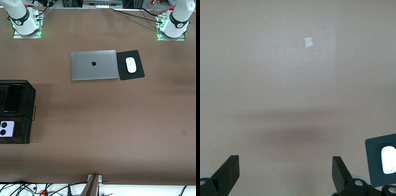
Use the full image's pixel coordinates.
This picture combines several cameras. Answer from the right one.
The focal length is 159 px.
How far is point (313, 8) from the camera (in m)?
0.519
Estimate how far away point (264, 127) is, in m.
0.578
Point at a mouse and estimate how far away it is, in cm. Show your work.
Pixel: (389, 159)
Edge pixels: (389, 145), (390, 173)
Size in the image = √((390 − 389)² + (173 − 145)²) = 28 px
Physical size ≈ 10.7 cm
Depth = focal length × physical size / size in the image = 159 × 10.7 / 28 = 60.8 cm
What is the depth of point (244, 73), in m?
0.549
